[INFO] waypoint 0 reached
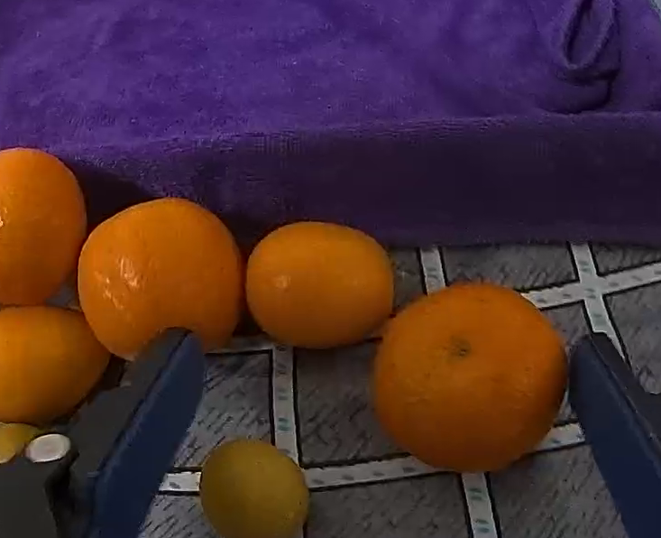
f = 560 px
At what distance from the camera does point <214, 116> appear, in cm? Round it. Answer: 19 cm.
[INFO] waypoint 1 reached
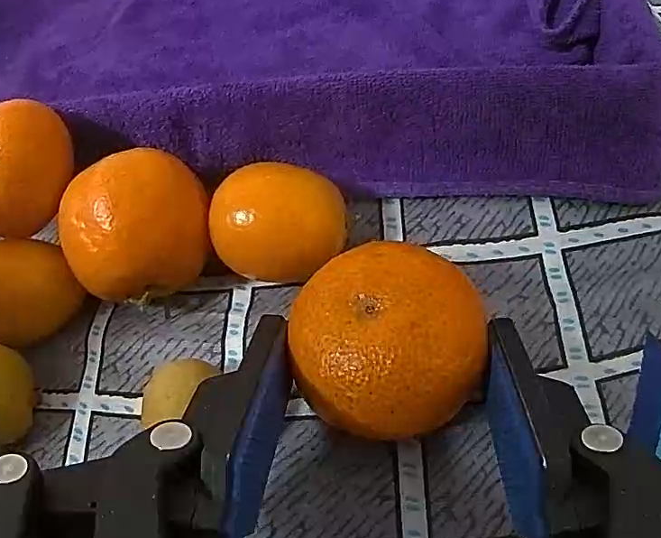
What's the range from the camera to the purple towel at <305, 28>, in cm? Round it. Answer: 21 cm.
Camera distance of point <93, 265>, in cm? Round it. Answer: 13 cm.
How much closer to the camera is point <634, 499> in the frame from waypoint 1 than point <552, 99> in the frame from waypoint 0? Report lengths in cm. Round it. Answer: 11 cm.
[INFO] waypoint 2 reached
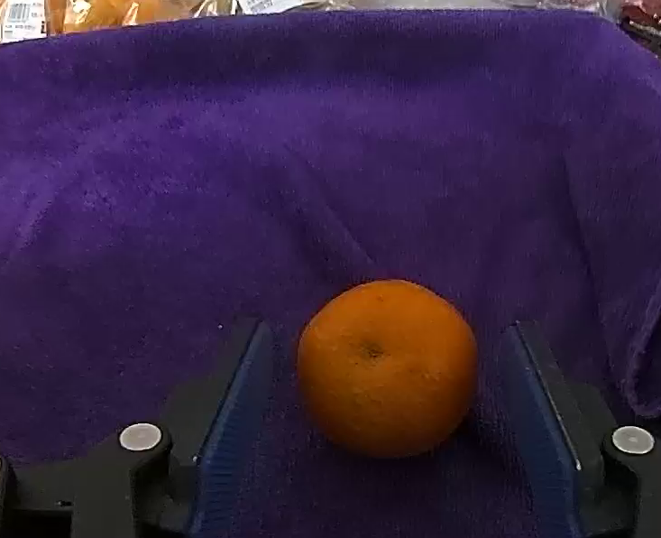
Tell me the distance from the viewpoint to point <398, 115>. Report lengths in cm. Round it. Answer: 21 cm.
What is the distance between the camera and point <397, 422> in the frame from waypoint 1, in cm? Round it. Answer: 10 cm.
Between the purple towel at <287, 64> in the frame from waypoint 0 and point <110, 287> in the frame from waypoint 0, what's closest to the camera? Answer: Point <110, 287> in the frame from waypoint 0.
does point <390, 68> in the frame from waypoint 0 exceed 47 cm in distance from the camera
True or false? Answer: False.
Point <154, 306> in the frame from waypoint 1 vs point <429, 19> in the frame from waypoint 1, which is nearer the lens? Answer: Point <154, 306> in the frame from waypoint 1.
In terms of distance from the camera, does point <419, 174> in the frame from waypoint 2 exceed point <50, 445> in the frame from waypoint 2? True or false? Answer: True.
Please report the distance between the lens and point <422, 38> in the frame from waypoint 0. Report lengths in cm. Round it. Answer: 20 cm.
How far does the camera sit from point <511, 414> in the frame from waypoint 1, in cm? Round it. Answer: 9 cm.
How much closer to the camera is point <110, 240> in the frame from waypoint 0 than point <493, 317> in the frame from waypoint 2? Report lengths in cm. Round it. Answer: 3 cm.
